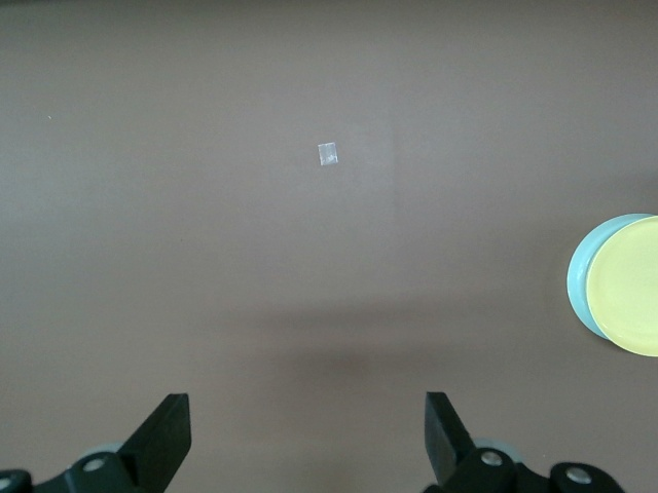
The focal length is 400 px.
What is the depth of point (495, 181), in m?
0.546
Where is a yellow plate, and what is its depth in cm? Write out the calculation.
Location: (622, 277)
Edge pixels: (622, 228), (622, 347)
Size in pixels = 347 - 228 = 119 px
Real size: about 15.5 cm
Depth = focal length * real size / size in pixels = 400 * 15.5 / 119 = 52.1 cm
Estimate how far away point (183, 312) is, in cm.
60.1
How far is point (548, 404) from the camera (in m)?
0.567
